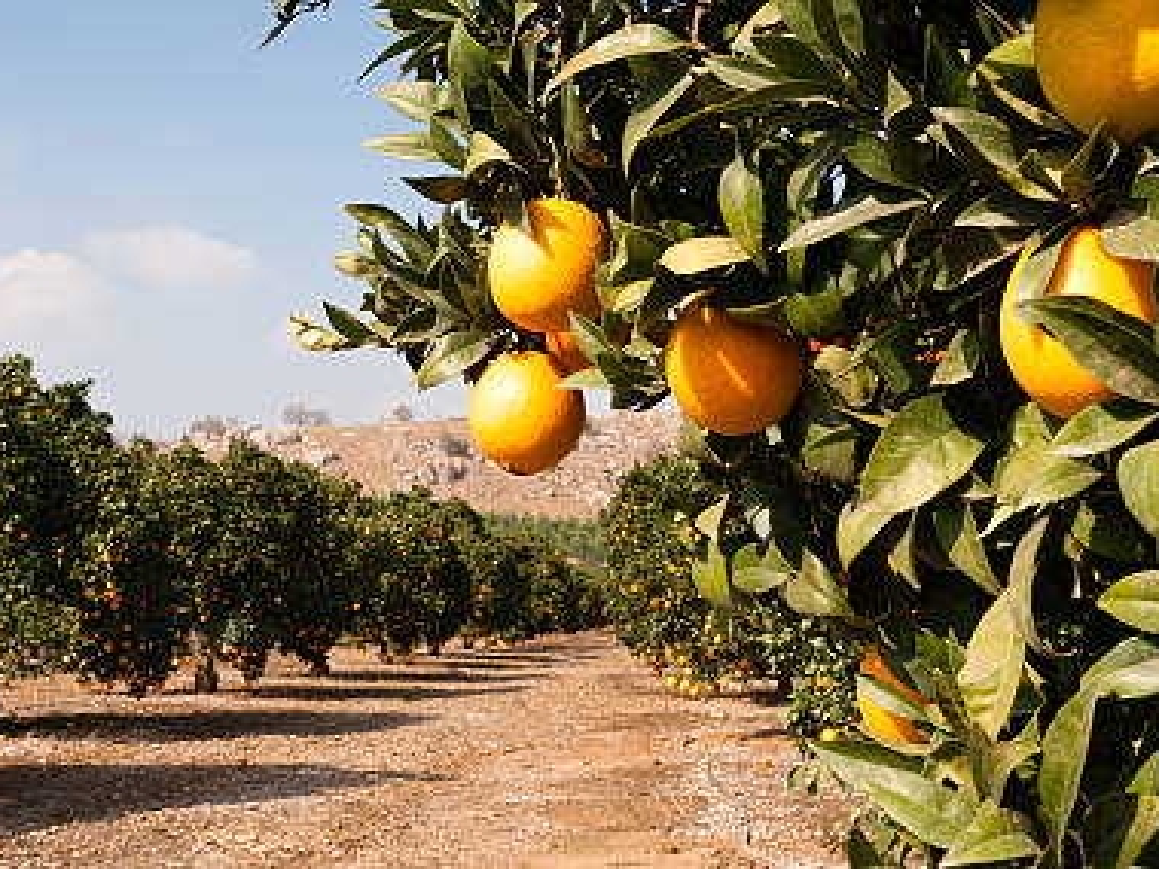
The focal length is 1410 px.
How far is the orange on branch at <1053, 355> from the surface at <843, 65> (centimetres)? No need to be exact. 14 cm
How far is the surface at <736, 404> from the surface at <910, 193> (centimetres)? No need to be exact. 11 cm
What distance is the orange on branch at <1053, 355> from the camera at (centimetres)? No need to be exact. 55 cm
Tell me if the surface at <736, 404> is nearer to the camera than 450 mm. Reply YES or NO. NO
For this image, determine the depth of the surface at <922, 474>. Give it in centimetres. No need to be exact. 58 cm
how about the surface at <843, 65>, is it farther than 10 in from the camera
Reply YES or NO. YES
